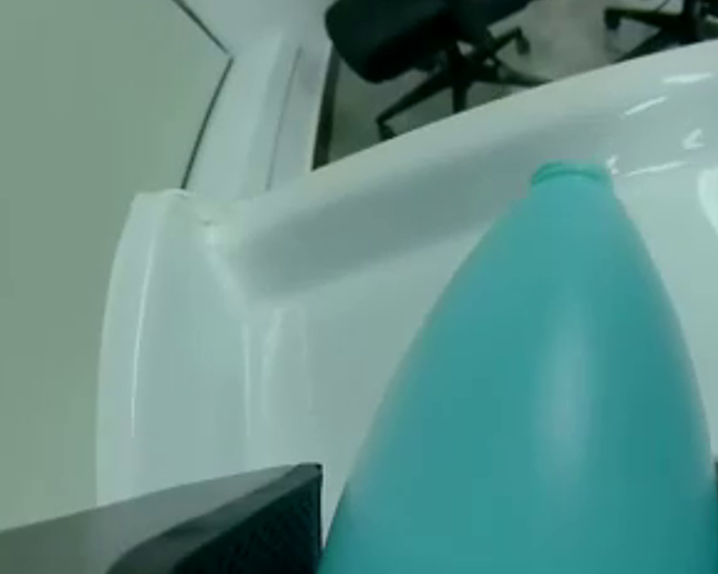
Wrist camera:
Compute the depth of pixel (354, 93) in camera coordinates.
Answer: Depth: 158 centimeters.
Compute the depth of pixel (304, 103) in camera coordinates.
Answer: Depth: 135 centimeters.
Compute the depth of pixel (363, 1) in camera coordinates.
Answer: Depth: 94 centimeters.
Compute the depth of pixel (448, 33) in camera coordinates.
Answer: Depth: 83 centimeters.
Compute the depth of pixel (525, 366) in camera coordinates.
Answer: Depth: 6 centimeters.
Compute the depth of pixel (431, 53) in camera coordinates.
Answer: Depth: 89 centimeters.
